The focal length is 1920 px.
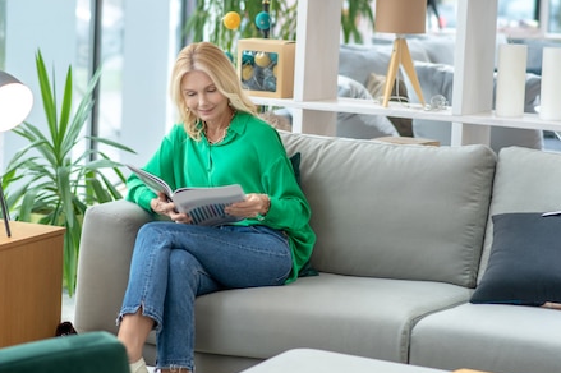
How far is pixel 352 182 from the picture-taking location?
6.07m

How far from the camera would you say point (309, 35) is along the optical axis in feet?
23.3

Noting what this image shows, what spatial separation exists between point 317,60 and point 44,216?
145cm

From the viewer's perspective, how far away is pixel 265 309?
5452 millimetres

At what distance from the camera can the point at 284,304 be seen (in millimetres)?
5467

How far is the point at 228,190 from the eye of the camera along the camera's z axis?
547cm

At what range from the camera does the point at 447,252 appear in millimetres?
5902

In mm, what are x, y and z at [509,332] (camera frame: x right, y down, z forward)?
(605, 387, 5092)

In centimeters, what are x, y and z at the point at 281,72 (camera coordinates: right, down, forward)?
(0, -43, 723)

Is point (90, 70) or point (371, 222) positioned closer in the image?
point (371, 222)

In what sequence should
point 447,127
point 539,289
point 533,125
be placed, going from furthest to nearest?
point 447,127, point 533,125, point 539,289

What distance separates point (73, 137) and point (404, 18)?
1.71 metres

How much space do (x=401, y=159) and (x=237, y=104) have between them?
561 millimetres

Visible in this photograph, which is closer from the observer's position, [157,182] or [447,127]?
[157,182]

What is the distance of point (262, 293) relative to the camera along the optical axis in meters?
5.61

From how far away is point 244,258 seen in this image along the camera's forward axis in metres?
5.68

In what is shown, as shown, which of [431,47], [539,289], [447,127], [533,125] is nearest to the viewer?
[539,289]

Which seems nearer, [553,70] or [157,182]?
[157,182]

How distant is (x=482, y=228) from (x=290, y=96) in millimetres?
1564

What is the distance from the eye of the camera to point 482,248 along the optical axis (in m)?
5.93

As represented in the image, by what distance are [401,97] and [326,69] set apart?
31 centimetres

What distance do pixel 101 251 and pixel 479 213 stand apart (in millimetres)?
1165

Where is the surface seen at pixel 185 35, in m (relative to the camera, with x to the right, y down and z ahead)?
(-0.53, -0.86, 10.85)
